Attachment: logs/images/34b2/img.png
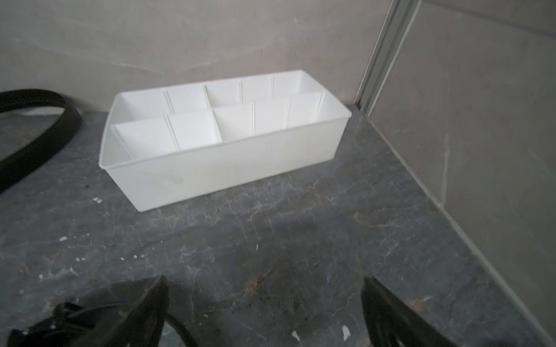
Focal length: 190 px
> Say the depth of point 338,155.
332 millimeters
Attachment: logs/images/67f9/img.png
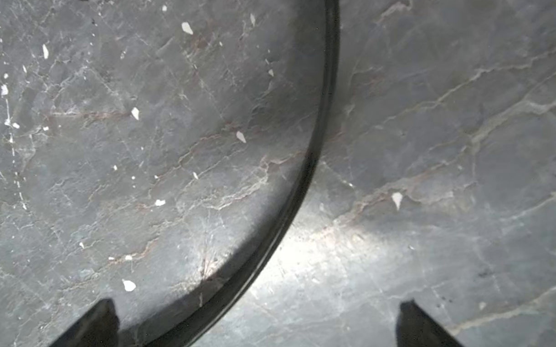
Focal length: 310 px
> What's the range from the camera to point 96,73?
156 millimeters
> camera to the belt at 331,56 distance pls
137 millimeters
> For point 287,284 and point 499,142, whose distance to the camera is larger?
Point 287,284
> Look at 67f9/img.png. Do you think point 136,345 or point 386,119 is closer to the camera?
Point 386,119
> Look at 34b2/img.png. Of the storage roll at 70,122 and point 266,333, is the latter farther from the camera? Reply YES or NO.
NO
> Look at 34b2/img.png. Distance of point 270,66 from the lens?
399 millimeters
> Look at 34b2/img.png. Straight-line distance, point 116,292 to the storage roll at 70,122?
300 millimeters
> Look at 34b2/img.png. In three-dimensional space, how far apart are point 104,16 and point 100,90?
132 millimeters
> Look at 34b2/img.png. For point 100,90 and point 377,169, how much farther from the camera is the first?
73 millimeters
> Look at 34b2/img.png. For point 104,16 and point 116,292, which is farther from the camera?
Point 104,16
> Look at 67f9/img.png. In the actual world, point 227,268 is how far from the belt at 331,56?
117 millimeters
